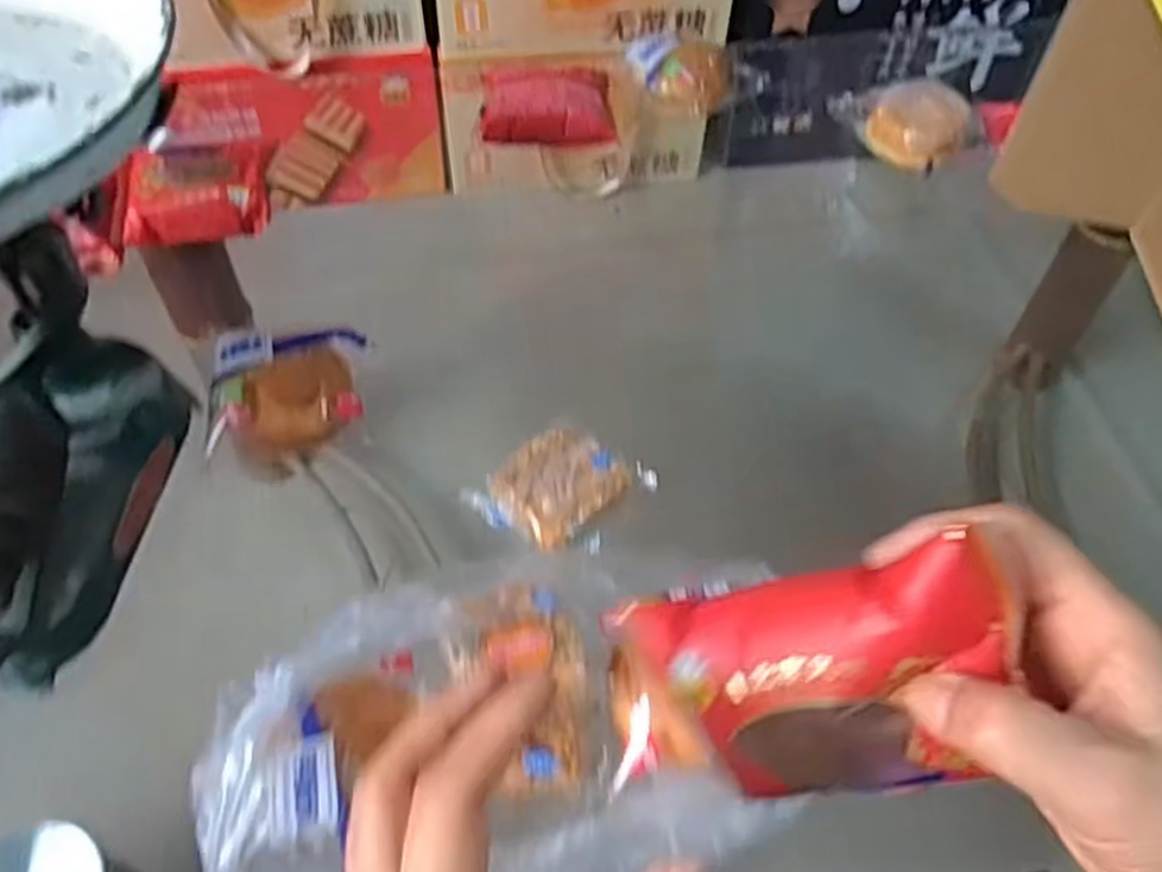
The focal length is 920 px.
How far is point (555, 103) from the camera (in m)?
0.770
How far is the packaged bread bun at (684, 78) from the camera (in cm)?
80.0
